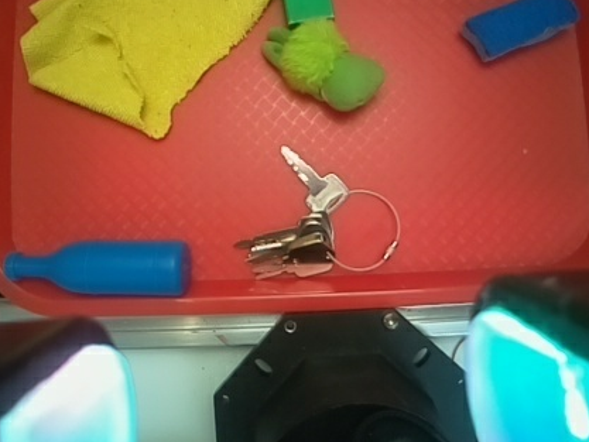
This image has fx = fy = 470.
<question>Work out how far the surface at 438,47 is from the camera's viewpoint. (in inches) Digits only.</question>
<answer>12.2</answer>
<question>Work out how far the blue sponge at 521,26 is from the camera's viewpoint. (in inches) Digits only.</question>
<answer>11.6</answer>
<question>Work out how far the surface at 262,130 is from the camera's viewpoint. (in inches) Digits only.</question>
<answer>12.2</answer>
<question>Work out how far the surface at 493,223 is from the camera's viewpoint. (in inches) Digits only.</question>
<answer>12.2</answer>
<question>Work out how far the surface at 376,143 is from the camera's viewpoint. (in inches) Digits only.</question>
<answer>12.2</answer>
